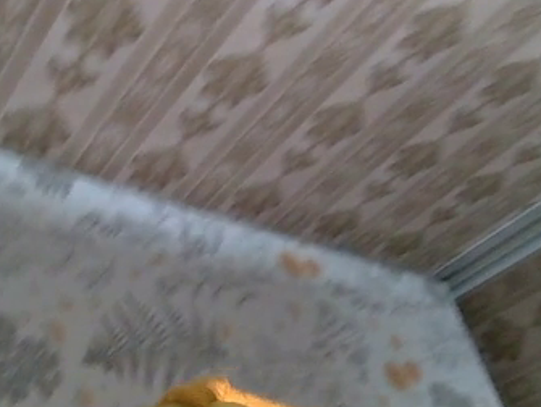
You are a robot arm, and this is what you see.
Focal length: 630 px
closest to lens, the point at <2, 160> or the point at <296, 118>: point at <2, 160>
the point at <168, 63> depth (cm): 56.0
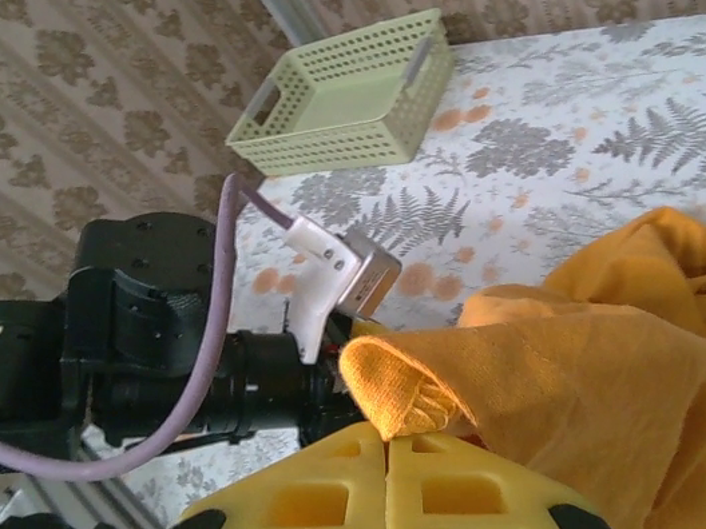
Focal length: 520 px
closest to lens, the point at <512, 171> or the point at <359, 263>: point at <359, 263>
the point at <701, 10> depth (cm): 54.0
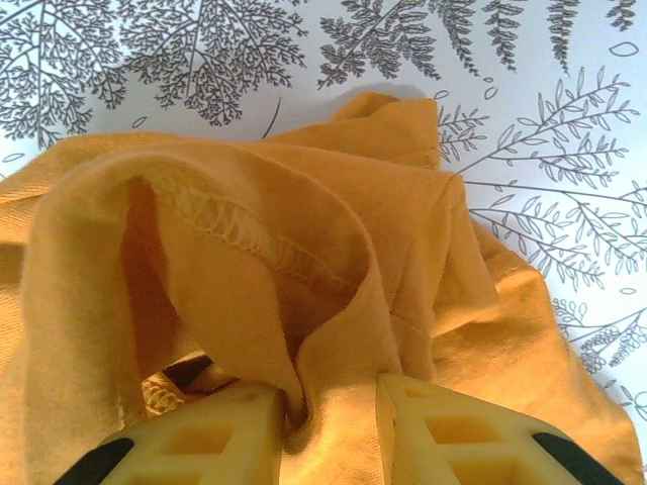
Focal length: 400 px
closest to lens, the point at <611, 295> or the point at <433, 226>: point at <433, 226>
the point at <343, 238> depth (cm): 8.6
